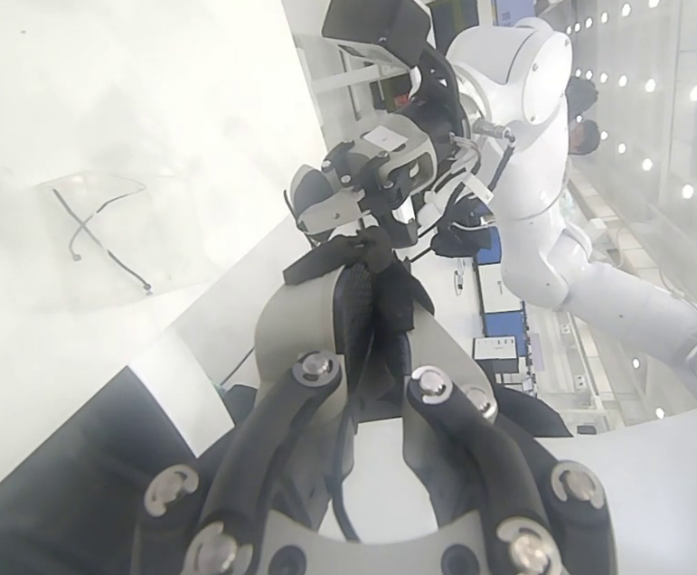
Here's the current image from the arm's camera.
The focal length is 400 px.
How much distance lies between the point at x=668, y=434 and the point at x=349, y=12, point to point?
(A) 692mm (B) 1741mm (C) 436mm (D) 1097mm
(C)
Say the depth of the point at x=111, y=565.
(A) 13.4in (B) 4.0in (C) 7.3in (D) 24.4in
(D)
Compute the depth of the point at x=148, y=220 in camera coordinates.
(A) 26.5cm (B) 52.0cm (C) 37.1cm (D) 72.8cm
(C)
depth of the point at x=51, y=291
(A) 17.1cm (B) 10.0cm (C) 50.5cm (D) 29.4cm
(D)
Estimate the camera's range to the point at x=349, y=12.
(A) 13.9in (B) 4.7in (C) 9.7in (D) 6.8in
(C)
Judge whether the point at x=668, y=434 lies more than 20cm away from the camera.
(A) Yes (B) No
(A)
